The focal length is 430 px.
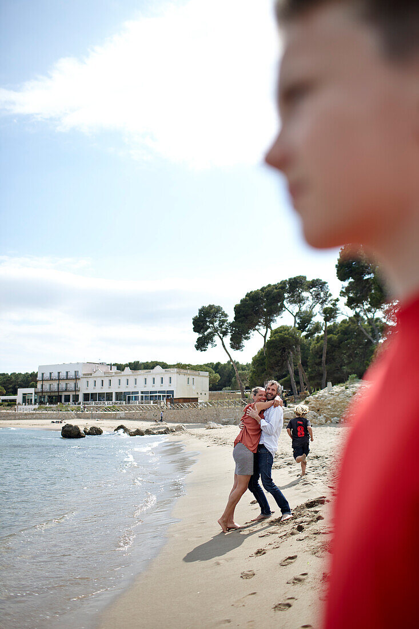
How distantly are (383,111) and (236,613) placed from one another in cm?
375

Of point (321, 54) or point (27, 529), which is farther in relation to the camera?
point (27, 529)

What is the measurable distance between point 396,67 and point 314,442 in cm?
1495

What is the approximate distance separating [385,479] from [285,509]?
5.97 meters

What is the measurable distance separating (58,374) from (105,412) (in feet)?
88.1

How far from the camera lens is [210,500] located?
8625 mm

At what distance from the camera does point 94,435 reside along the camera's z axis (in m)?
40.5

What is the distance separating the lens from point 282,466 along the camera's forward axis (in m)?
10.7

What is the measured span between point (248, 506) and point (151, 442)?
24198mm

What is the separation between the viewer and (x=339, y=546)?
0.48 metres

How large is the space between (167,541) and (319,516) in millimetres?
2213

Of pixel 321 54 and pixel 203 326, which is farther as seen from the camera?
pixel 203 326

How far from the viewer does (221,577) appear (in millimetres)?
4152

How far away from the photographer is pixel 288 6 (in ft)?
2.06

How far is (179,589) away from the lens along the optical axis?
13.6ft

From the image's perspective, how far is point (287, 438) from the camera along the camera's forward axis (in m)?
20.4

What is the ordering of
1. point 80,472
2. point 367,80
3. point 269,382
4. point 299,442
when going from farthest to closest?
point 80,472
point 299,442
point 269,382
point 367,80

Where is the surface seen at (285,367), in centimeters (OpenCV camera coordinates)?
(762, 536, 4322)

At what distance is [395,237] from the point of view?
1.85 ft

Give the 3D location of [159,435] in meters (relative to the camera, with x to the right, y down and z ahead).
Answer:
(-4.41, 10.61, 37.84)

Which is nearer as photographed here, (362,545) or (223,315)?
(362,545)

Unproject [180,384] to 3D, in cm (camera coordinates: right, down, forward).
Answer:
(-424, 1039, 6400)

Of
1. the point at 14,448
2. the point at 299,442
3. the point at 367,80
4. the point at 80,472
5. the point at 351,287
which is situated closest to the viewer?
the point at 367,80
